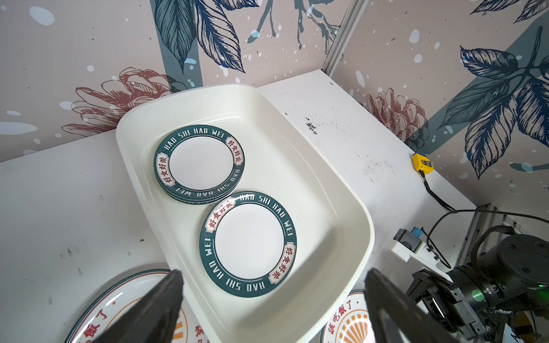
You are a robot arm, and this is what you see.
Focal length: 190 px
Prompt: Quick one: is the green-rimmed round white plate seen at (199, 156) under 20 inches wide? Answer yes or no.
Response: Yes.

